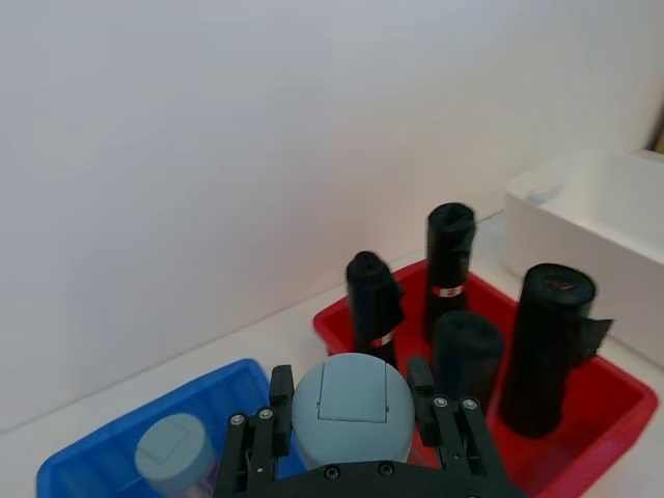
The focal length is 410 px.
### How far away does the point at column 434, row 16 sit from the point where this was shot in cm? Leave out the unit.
43.3

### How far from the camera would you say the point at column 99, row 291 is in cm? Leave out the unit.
38.0

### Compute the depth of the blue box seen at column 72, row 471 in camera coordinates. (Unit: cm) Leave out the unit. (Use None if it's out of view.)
31.0

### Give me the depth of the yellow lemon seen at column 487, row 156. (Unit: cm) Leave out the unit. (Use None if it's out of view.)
None

